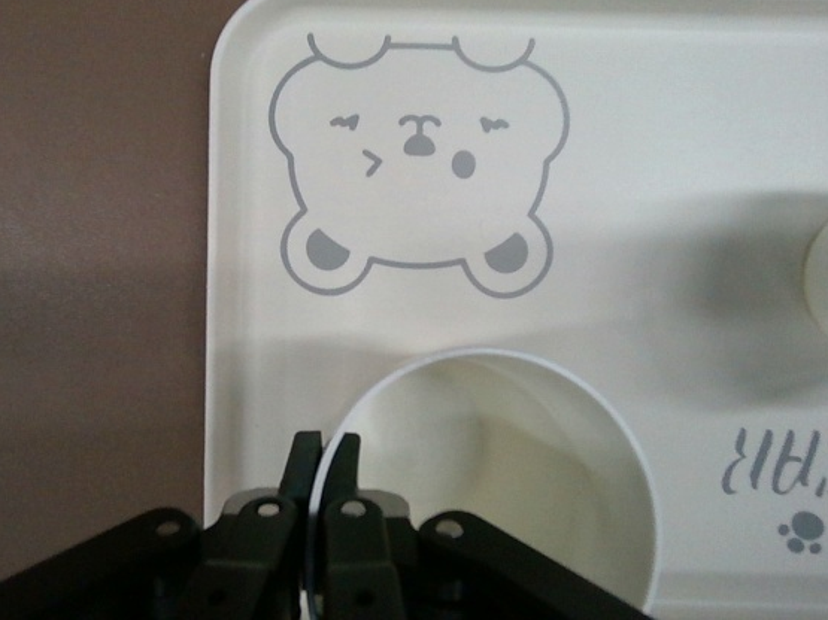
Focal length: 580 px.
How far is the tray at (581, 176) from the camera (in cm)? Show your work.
Actual size ≈ 20.7 cm
Edge pixels: (207, 295), (804, 303)
Apparent size = √((804 - 207)² + (303 - 295)²) = 597 px
Depth = focal length × actual size / apparent size = 580 × 20.7 / 597 = 20.1 cm
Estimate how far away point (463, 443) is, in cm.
20.0
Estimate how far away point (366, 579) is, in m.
0.092
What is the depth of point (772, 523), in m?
0.203
